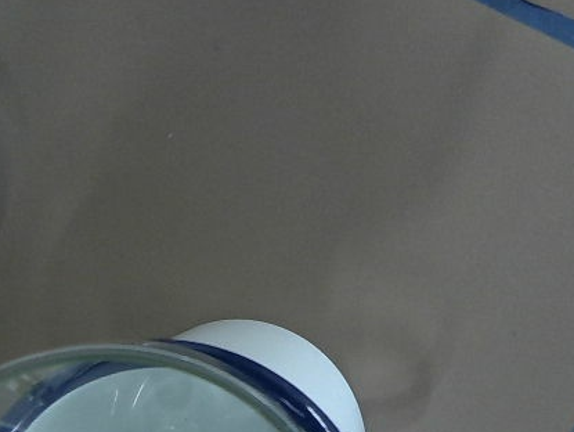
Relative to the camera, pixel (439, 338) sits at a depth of 24.6 centimeters.
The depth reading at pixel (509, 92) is 24.4 centimeters.
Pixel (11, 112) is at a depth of 26.8 centimeters.
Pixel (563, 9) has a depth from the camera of 24.2 centimeters.
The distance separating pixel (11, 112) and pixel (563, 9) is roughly 22.3 centimeters.
